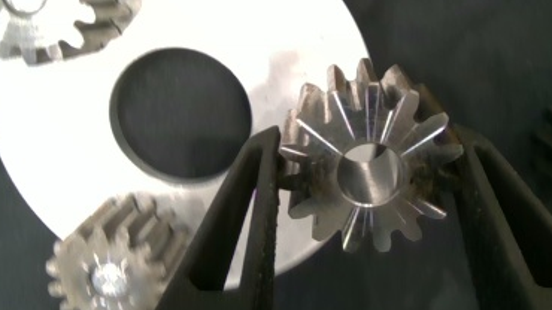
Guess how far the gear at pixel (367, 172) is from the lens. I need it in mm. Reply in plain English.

Somewhere near 107 mm.

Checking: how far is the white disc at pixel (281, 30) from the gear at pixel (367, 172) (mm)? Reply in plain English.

About 72 mm, straight-line.

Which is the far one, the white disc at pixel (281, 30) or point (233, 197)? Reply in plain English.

I think the white disc at pixel (281, 30).

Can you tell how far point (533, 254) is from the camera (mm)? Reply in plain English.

Approximately 85 mm.

